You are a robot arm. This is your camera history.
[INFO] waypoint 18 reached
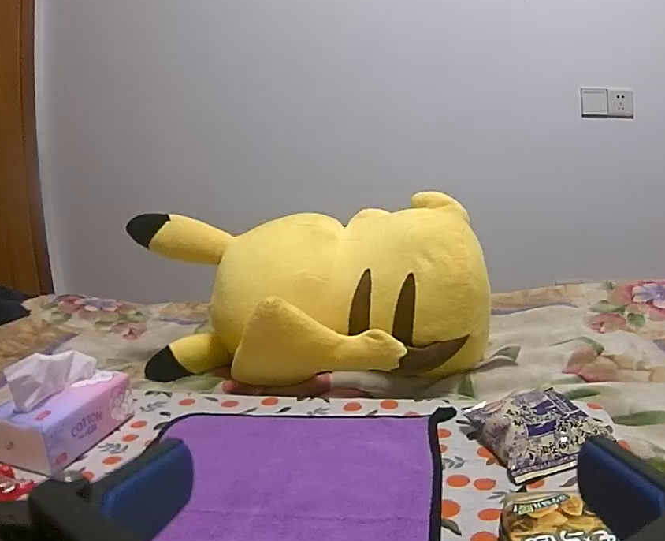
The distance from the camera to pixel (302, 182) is 1.86 metres.
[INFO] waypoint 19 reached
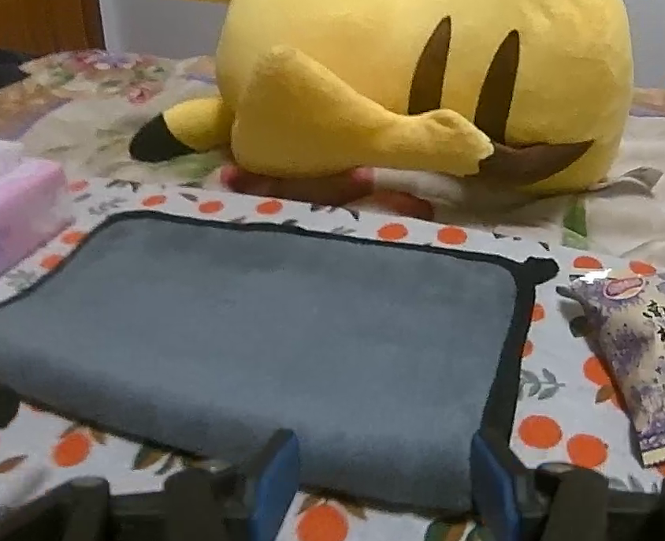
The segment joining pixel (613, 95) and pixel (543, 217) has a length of 0.12 metres.
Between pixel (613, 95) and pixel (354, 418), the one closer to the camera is pixel (354, 418).
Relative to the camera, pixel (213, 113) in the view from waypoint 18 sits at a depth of 1.87 metres.
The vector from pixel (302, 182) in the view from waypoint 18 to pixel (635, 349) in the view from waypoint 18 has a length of 1.27 metres.
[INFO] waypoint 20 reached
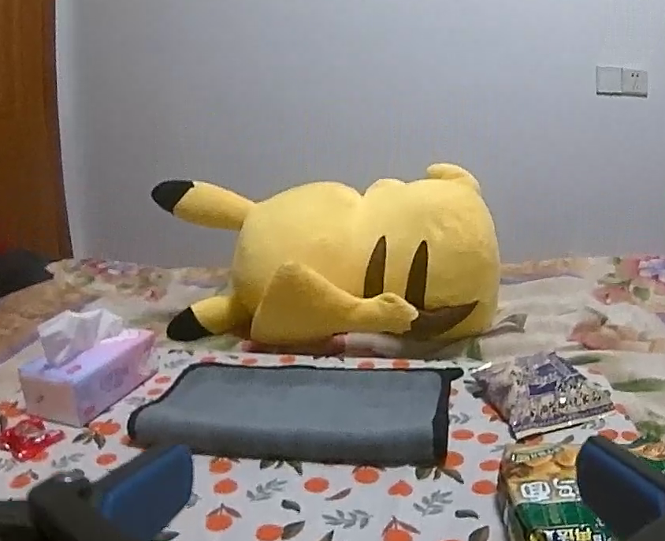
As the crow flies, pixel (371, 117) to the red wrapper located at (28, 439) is 1.52 metres.
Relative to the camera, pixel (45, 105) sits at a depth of 1.96 metres.
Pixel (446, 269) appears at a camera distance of 0.76 metres.
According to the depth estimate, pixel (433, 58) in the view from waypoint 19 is 0.45 metres from the camera.
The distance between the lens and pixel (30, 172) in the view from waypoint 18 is 1.97 metres.
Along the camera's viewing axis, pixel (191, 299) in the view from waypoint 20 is 1.07 metres out.
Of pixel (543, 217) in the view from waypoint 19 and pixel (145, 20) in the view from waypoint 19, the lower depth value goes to pixel (543, 217) in the view from waypoint 19.
